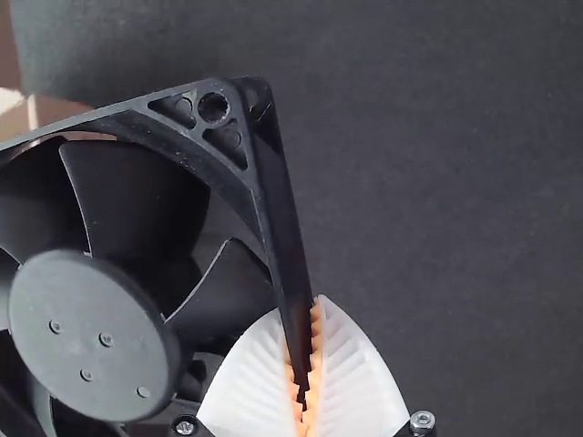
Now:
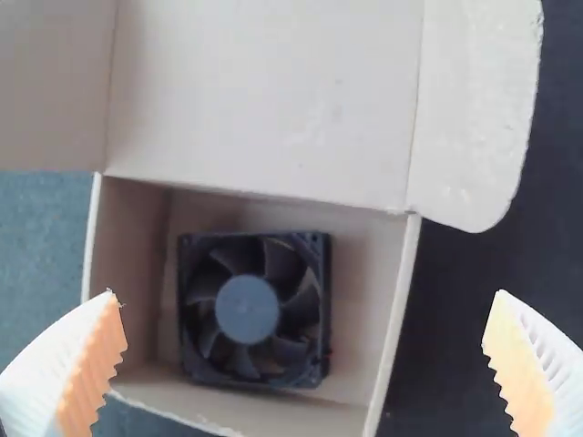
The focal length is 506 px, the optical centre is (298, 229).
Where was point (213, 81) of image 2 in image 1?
out of view
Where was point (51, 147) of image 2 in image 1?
out of view
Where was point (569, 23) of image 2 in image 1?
out of view
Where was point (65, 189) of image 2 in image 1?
out of view
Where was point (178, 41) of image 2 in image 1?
out of view
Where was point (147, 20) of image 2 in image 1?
out of view
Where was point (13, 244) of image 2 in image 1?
out of view
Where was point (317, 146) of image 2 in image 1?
out of view
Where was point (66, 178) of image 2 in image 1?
out of view
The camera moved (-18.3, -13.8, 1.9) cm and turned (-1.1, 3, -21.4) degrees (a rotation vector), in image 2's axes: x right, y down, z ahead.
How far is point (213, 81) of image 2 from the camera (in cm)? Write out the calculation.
Same point in image 1: out of view, so can't triangulate
Depth by eye ~ 23.2 cm
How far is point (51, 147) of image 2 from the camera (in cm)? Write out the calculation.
Same point in image 1: out of view, so can't triangulate
Depth by eye ~ 22.0 cm
